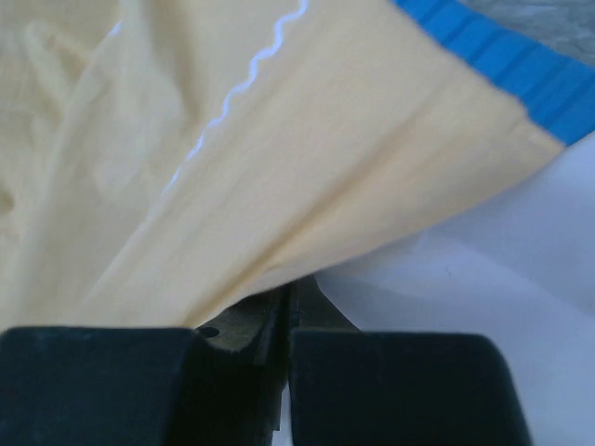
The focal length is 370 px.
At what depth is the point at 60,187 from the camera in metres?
0.266

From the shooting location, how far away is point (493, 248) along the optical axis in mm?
167

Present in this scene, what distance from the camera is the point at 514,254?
16.5 centimetres

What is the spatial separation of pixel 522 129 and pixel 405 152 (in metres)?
0.050

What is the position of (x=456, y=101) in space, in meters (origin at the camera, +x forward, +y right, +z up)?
(0.165, 0.069, 0.054)

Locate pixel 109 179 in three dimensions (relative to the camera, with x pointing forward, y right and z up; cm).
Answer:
(25.3, -13.7, 2.9)

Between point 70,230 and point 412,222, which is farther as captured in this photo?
point 70,230

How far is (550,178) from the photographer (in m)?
0.157

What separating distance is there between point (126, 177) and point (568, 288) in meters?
0.260

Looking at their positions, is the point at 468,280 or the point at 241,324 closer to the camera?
the point at 241,324

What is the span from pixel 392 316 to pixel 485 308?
4.2 cm

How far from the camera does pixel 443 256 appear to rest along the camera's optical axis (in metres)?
0.172

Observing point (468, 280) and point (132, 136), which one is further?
point (132, 136)

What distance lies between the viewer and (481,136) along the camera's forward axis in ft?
0.527

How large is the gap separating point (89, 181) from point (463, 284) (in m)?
0.253

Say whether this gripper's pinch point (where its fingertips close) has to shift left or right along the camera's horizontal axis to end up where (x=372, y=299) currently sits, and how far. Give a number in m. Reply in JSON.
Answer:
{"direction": "right", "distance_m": 0.037}

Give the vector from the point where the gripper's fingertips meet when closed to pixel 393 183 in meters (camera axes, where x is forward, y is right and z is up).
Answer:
(0.018, 0.046, 0.036)

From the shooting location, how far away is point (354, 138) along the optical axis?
175mm

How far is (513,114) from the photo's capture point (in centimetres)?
15.8

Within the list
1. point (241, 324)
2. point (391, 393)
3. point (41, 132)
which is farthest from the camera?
point (41, 132)

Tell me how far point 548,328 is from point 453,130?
0.320ft

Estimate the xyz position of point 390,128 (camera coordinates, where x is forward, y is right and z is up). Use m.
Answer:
(0.171, 0.040, 0.043)

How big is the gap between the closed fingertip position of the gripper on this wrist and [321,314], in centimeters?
6.2

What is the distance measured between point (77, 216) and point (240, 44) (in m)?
0.173

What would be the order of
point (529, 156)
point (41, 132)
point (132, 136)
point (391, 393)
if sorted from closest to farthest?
point (391, 393) → point (529, 156) → point (132, 136) → point (41, 132)

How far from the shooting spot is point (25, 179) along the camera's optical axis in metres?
0.289

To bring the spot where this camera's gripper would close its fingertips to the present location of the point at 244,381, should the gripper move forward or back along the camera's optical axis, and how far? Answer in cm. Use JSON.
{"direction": "back", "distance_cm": 10.0}
